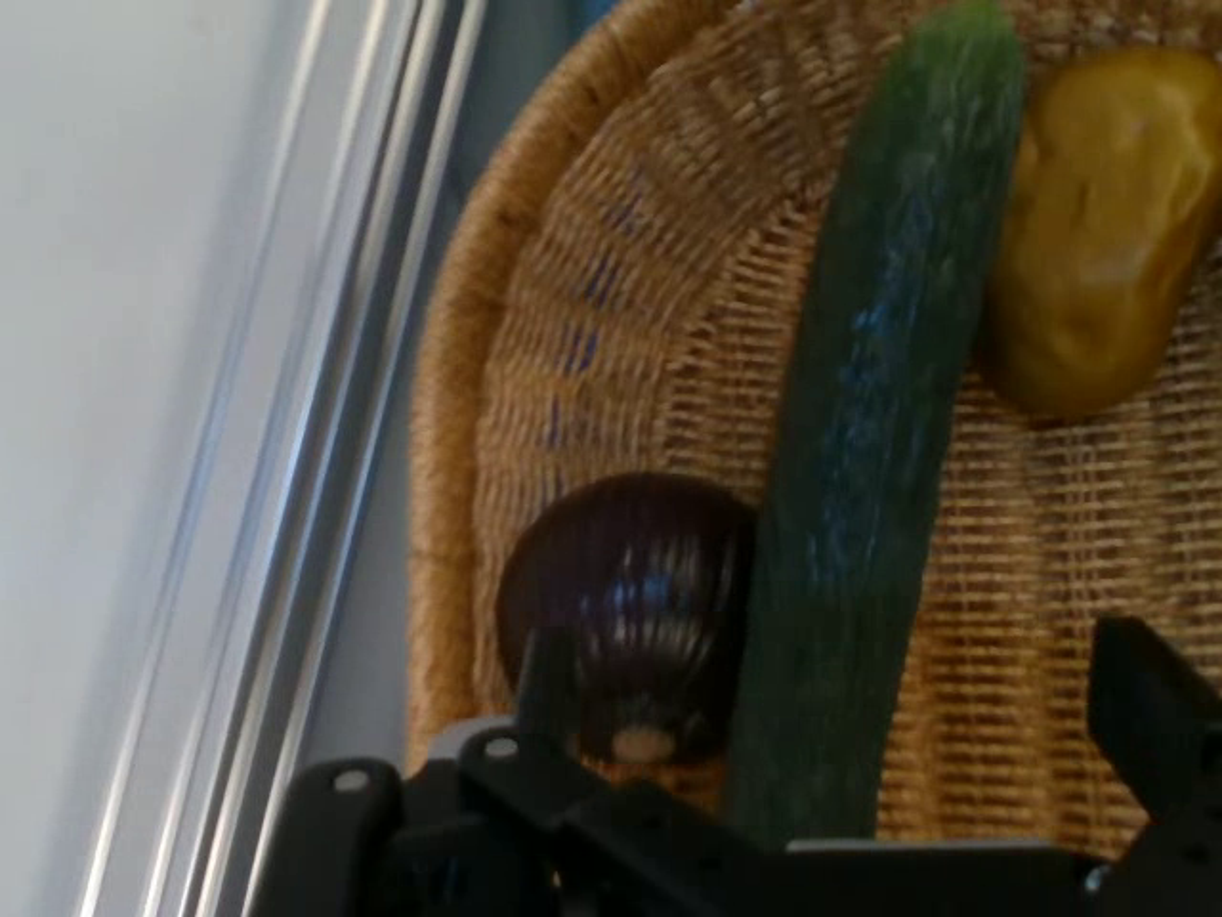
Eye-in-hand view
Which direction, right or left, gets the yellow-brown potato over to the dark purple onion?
left
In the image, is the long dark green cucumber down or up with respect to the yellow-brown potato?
down
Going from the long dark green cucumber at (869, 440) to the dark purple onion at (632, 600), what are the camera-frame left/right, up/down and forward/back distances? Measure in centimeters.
left by 5.2 cm, down by 3.9 cm and forward by 2.3 cm
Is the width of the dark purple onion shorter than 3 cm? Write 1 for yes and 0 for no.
0
